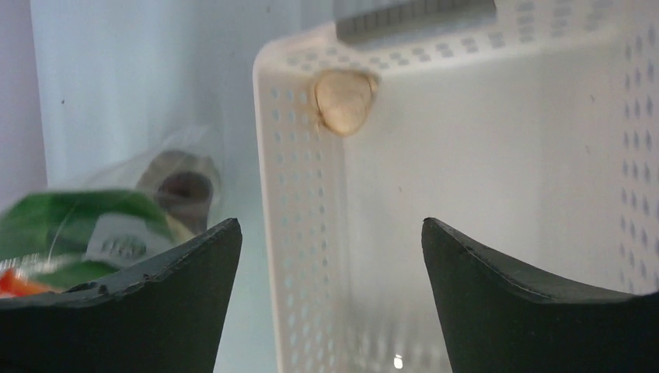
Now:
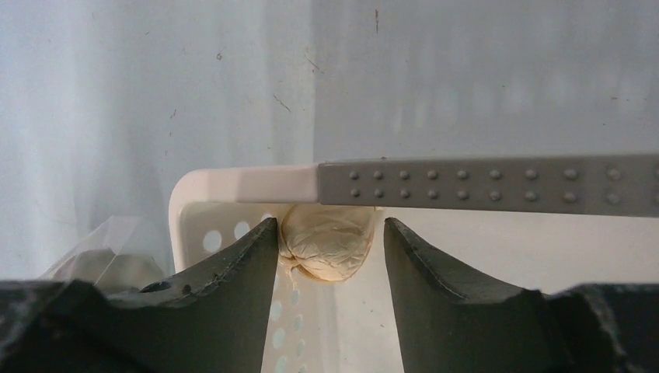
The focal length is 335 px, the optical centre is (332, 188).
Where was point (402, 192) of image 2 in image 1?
[377, 18]
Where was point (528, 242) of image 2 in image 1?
[463, 96]
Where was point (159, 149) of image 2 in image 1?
[222, 74]
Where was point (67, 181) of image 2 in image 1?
[143, 111]
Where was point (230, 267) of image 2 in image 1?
on the gripper
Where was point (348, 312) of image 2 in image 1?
[354, 167]
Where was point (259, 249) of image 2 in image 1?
on the gripper
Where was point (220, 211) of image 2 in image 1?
[280, 69]
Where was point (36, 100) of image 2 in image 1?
[121, 51]
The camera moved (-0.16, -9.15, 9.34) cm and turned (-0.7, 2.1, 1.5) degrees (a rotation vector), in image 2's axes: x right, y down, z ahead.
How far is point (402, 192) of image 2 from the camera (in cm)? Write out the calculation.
Match in image 1: (377, 18)
Lens distortion: small
Without the rotation = (377, 18) rotated by (0.7, -2.1, -1.5) degrees = (360, 13)
Parallax in y = 13 - 192 = -179 px
Pixels from centre = 13 - 188 = -175 px
Depth = (focal length * move down - pixels from centre * move ahead) / parallax = (335 * (-9.15) - (-175) * 9.34) / (-179) = (-3065.25 - (-1634.5)) / (-179) = -1430.75 / (-179) = 8.0 cm
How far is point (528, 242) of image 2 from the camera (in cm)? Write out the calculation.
Match in image 1: (463, 96)
Lens distortion: small
Without the rotation = (463, 96) rotated by (0.7, -2.1, -1.5) degrees = (447, 90)
Parallax in y = 90 - 242 = -152 px
Pixels from centre = 90 - 188 = -98 px
Depth = (focal length * move down - pixels from centre * move ahead) / parallax = (335 * (-9.15) - (-98) * 9.34) / (-152) = (-3065.25 - (-915.32)) / (-152) = -2149.93 / (-152) = 14.1 cm
